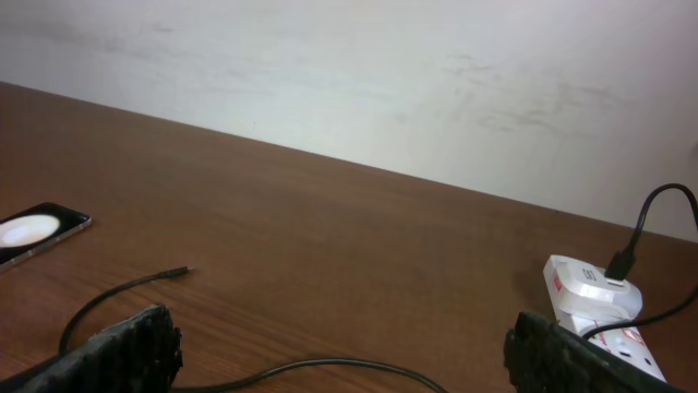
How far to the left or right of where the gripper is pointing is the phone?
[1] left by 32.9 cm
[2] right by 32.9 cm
[1] left by 32.9 cm
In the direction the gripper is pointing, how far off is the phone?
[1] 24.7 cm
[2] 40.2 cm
[1] 24.7 cm
